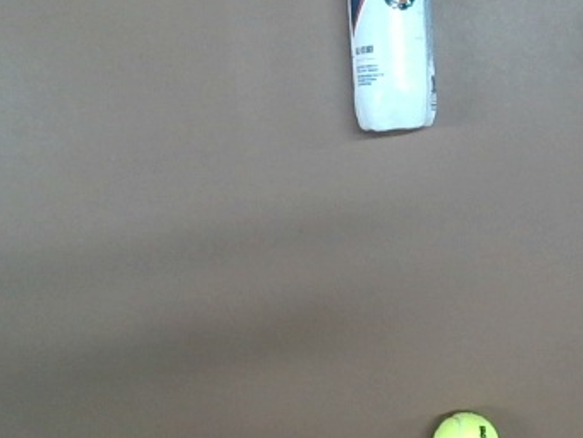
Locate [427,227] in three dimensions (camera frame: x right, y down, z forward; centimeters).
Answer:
(13.5, 0.8, 64.5)

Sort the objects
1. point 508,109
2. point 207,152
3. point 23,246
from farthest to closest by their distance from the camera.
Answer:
point 23,246
point 207,152
point 508,109

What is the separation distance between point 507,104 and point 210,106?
0.937 feet

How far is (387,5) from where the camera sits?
1.829 ft

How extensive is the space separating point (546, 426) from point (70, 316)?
0.511m

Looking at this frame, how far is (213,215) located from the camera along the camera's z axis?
674 millimetres

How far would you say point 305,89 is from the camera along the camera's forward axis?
2.094ft

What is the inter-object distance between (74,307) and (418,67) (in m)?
0.427

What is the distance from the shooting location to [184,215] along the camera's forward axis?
67.8 centimetres

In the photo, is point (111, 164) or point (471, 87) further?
point (111, 164)

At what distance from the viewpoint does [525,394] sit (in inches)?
26.03

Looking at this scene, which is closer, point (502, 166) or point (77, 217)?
point (502, 166)

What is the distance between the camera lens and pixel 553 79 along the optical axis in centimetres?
60.0

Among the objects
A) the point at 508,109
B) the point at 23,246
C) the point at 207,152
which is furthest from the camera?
the point at 23,246

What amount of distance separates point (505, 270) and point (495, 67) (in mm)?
199

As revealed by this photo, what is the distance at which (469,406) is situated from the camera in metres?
0.673

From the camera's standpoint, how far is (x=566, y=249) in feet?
2.058

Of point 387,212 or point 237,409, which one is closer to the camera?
point 387,212

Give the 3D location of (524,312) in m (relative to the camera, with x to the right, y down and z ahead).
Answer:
(0.236, 0.095, 0.645)

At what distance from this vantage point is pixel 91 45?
65.9 centimetres

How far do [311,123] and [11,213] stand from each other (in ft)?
1.044

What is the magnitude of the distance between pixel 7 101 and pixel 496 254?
504 mm

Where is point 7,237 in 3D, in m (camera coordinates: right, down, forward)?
(-0.285, 0.019, 0.709)
